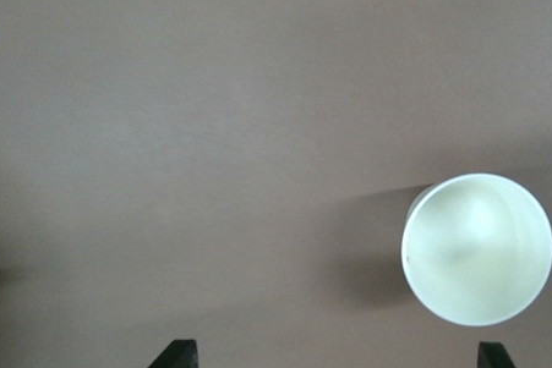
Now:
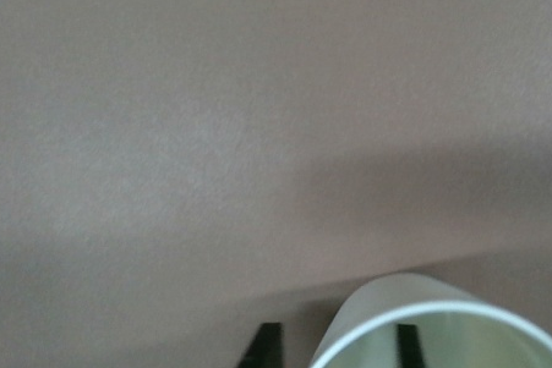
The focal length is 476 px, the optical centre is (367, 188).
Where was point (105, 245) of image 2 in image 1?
[273, 164]
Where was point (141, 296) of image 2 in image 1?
[294, 195]
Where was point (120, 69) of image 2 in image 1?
[283, 60]
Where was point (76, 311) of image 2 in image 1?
[256, 203]
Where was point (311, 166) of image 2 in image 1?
[395, 119]
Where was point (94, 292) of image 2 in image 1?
[267, 192]
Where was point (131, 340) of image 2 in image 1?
[288, 221]
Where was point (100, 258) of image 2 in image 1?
[270, 172]
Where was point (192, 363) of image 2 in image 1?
[323, 235]
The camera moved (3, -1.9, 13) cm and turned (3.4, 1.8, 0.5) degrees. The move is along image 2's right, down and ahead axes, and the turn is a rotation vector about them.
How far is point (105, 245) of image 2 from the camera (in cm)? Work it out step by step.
Same point in image 1: (273, 164)
Lens distortion: small
Without the rotation = (273, 164) rotated by (-3.4, -1.8, -0.5) degrees = (257, 193)
Disparity in x = 257 - 105 = 152 px
Pixels from centre = 257 - 367 = -110 px
Depth = (focal length × move right - pixels from centre × move ahead) / disparity = (476 × 3 - (-110) × 13) / 152 = (1428 - (-1430)) / 152 = 2858 / 152 = 18.8 cm
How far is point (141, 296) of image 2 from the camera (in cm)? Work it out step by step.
Same point in image 1: (294, 195)
Lens distortion: small
Without the rotation = (294, 195) rotated by (-3.4, -1.8, -0.5) degrees = (279, 224)
Disparity in x = 279 - 141 = 138 px
Pixels from centre = 279 - 367 = -88 px
Depth = (focal length × move right - pixels from centre × move ahead) / disparity = (476 × 3 - (-88) × 13) / 138 = (1428 - (-1144)) / 138 = 2572 / 138 = 18.6 cm
